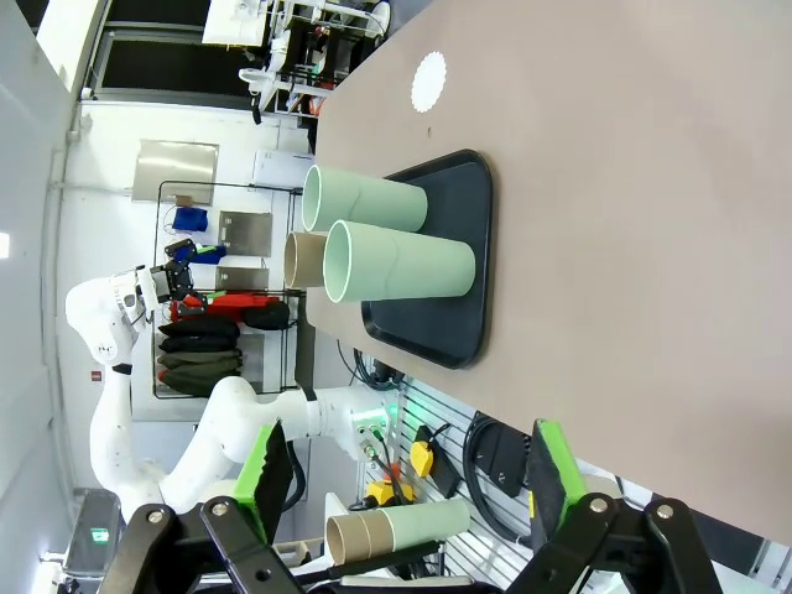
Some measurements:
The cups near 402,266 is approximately 72 mm in width.
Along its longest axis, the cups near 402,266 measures 174 mm.
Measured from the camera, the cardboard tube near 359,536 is 650 mm away.
